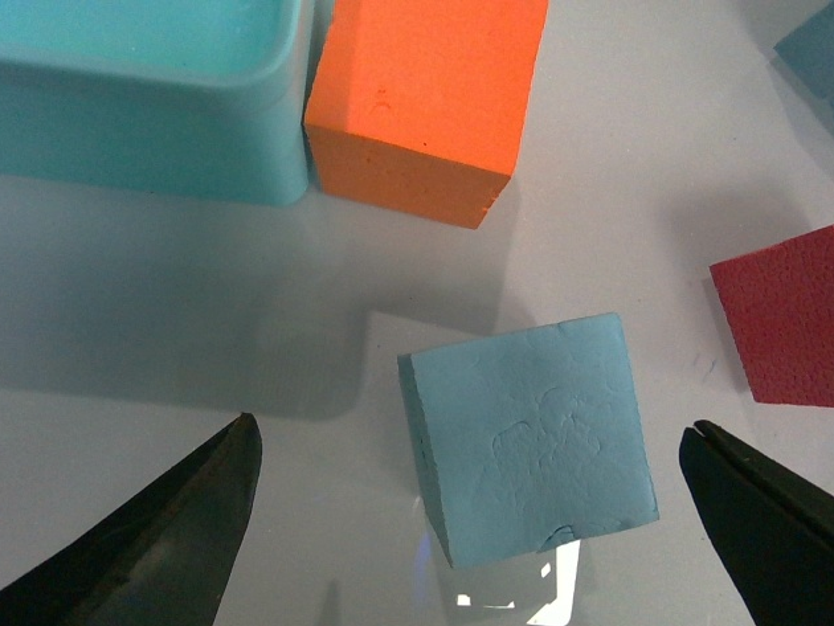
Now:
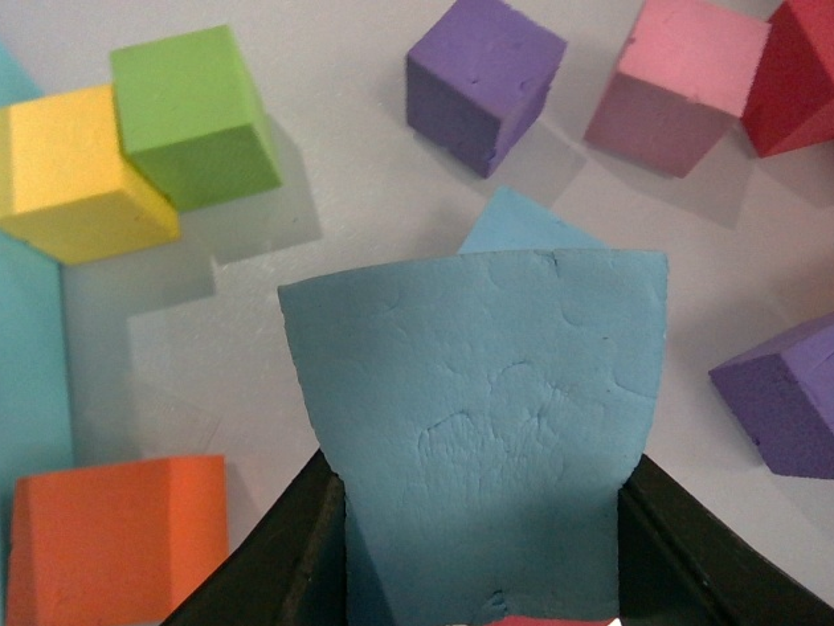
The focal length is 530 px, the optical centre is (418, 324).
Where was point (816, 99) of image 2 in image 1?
out of view
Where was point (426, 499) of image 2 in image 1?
moved
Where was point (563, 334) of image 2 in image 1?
moved
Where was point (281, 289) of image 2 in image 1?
moved
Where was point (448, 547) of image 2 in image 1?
moved
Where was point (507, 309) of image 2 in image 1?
moved
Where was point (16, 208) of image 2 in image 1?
out of view
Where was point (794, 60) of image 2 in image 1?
out of view
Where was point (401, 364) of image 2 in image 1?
moved
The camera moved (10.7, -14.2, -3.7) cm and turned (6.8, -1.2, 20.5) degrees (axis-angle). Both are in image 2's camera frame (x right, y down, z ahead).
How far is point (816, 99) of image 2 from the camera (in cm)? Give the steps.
Match in image 1: out of view, so can't triangulate
Estimated depth ≈ 26.6 cm
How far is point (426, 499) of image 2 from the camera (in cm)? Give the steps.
Match in image 1: it moved, so can't triangulate
Estimated depth ≈ 8.4 cm
